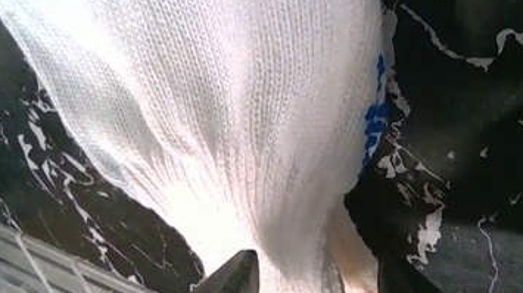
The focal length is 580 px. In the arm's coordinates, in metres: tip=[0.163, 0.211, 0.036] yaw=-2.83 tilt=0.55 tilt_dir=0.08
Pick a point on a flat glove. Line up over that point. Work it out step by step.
Flat glove: pixel (209, 18)
Where the gripper would land: (325, 253)
Error right in the picture ~ -0.033 m
Error up in the picture ~ 0.055 m
Picture right, in the arm's axes = (cos(yaw), sin(yaw)) = (cos(-2.83), sin(-2.83)) = (-0.952, -0.307)
Picture up, in the arm's axes = (-sin(yaw), cos(yaw)) = (0.307, -0.952)
Move = error right * picture right + error up * picture up = -0.033 * (-0.952, -0.307) + 0.055 * (0.307, -0.952) = (0.048, -0.042) m
New position = tip + move = (0.163, 0.211) + (0.048, -0.042) = (0.211, 0.169) m
Distance to move = sqrt(0.048**2 + (-0.042)**2) = 0.064 m
Lined up to begin with (within 0.02 m)? 0.064 >= 0.02, so no
